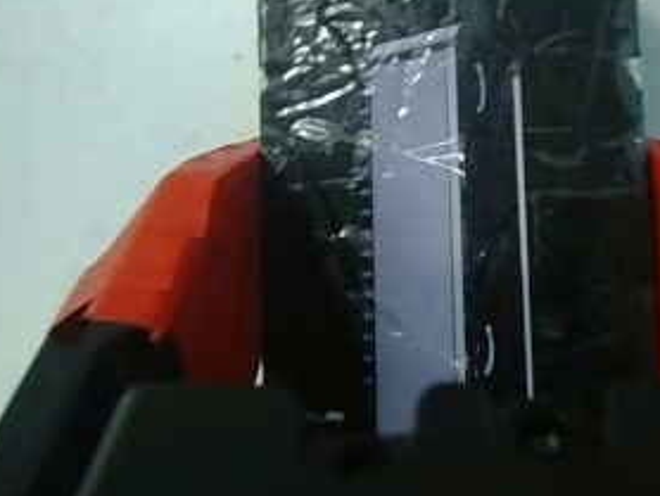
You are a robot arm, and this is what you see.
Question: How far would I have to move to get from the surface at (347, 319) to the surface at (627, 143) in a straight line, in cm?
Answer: 4.8 centimeters

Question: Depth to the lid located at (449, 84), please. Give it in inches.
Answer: 4.1 inches

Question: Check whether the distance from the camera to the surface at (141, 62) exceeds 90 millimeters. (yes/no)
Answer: yes

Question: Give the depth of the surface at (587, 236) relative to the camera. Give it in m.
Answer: 0.097 meters

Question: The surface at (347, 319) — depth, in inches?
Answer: 4.2 inches

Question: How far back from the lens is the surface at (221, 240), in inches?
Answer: 3.9 inches

